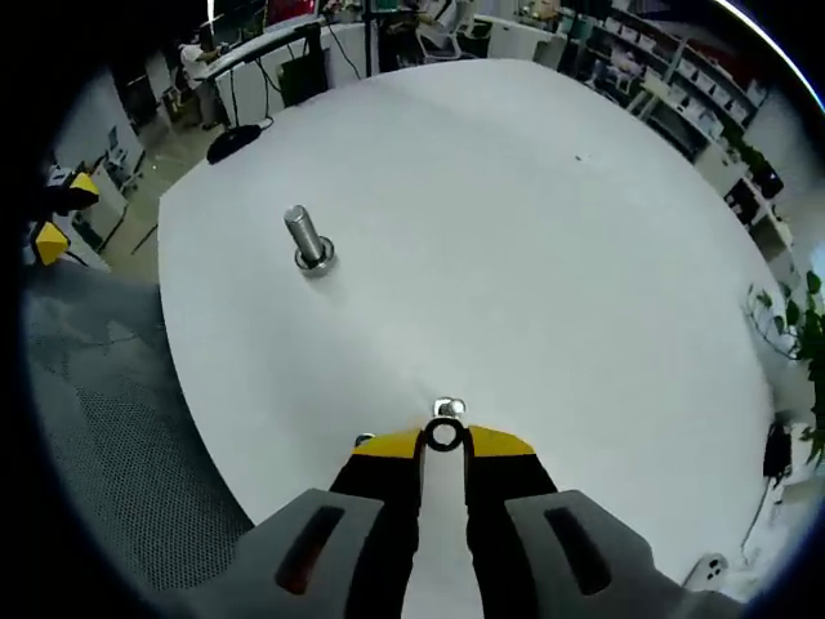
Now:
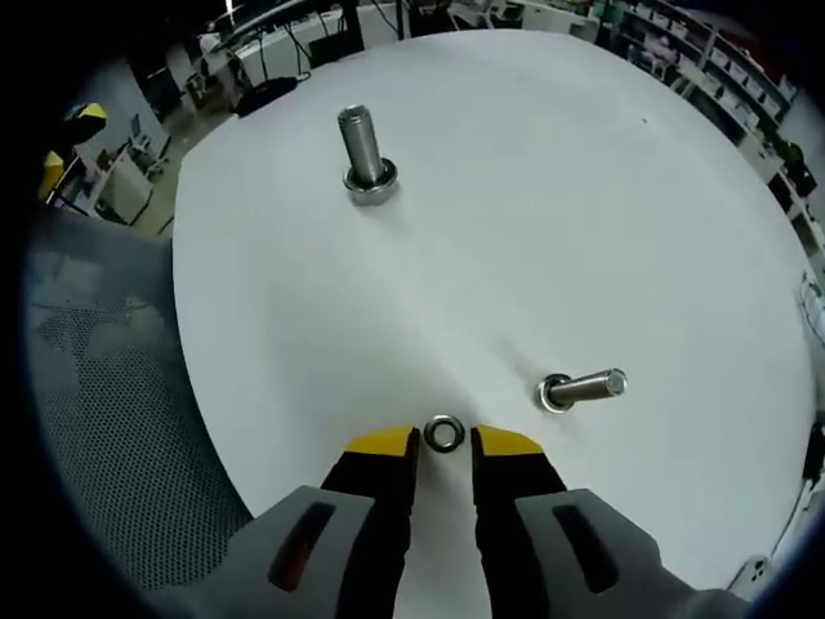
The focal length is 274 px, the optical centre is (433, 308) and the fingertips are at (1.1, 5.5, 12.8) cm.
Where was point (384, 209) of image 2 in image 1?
[326, 280]
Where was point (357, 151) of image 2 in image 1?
[301, 240]
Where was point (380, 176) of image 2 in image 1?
[322, 254]
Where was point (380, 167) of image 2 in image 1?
[321, 248]
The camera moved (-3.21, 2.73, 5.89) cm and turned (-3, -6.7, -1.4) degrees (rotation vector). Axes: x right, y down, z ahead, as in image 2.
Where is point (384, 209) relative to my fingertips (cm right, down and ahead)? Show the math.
Match in image 1: (326, 280)
Lens distortion: small
Without the rotation = (326, 280) rotated by (3, 6.7, 1.4) degrees = (362, 265)
Parallax in y = 265 - 209 = 56 px
Pixels from centre = 265 - 308 = -43 px
Depth = (focal length × move down - pixels from centre × move ahead) / parallax = (274 × 2.73 - (-43) × 5.89) / 56 = (748.02 - (-253.27)) / 56 = 1001.29 / 56 = 17.9 cm
Right of the camera ≈ -3.4 cm
Down from the camera ≈ -6.8 cm
From the fingertips = (right, down, depth) - fingertips = (-3.4, -6.8, 17.9) - (1.1, 5.5, 12.8) = (-4.5, -12.3, 5.1) cm
If I closed now, would that point be between the fingertips? no
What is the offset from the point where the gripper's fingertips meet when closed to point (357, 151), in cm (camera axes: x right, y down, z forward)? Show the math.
Match in image 1: (301, 240)
Lens distortion: too large to triangulate
Depth by eye ≈ 13.7 cm
Right of the camera ≈ -4.4 cm
Down from the camera ≈ -9.2 cm
From the fingertips = (right, down, depth) - fingertips = (-4.4, -9.2, 13.7) - (1.1, 5.5, 12.8) = (-5.5, -14.7, 0.9) cm
If I closed now, would that point be between the fingertips? no
